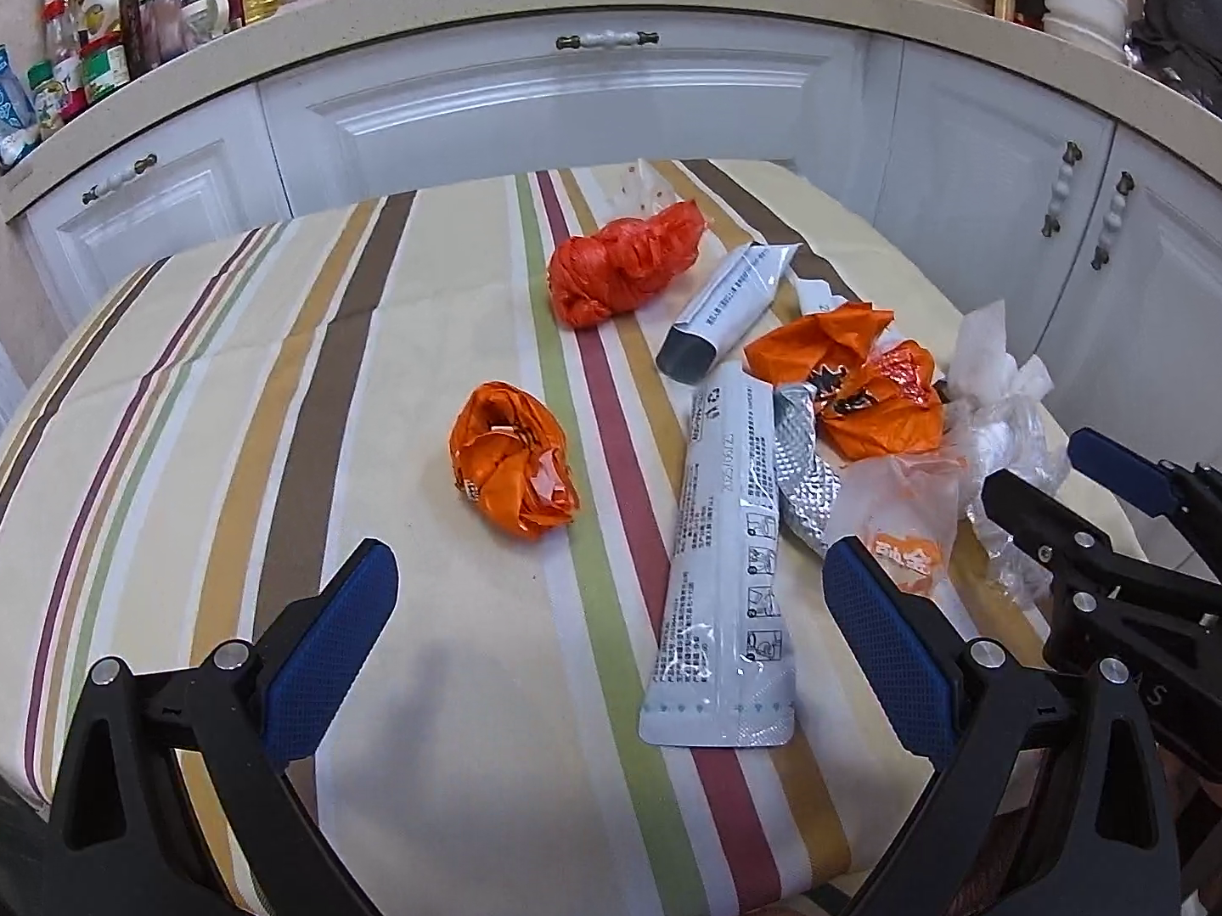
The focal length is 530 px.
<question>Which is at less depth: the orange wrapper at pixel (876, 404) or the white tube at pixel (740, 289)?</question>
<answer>The orange wrapper.</answer>
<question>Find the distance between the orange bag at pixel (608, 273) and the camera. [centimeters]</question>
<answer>25.5 centimeters.</answer>
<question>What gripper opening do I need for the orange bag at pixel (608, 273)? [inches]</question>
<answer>1.8 inches.</answer>
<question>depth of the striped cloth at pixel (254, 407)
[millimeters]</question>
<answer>238 millimeters.</answer>
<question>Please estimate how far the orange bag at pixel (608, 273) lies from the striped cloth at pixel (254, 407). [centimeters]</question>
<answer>20.6 centimeters.</answer>
